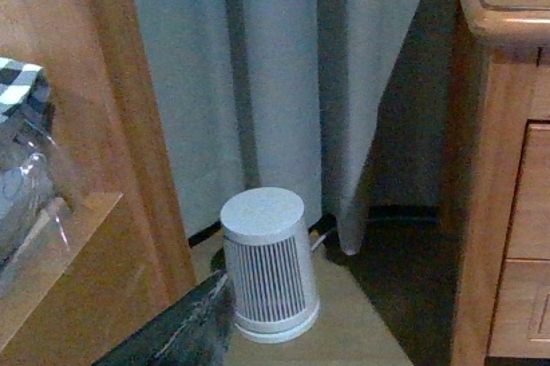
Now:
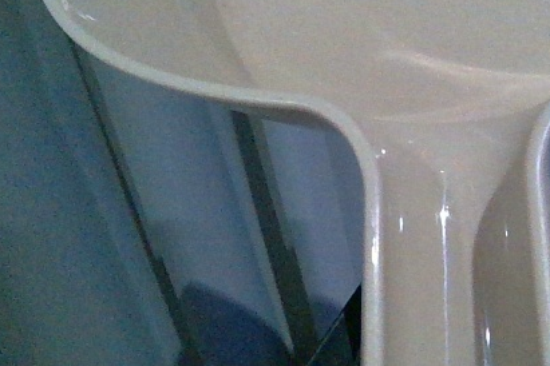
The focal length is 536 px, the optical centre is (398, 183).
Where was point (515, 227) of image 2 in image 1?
moved
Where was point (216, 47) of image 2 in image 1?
out of view
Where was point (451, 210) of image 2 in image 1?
out of view
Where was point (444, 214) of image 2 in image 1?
out of view
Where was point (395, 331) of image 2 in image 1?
moved
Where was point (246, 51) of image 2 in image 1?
out of view
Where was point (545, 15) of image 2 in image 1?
out of view
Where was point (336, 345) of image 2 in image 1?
on the gripper
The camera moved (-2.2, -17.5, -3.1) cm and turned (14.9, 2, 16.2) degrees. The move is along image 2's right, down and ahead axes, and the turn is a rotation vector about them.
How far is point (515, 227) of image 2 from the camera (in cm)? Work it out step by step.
In image 1: it moved, so can't triangulate
Depth by eye: about 7.7 cm
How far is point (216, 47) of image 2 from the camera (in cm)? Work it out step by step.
In image 1: out of view, so can't triangulate
Depth by eye: about 17.3 cm
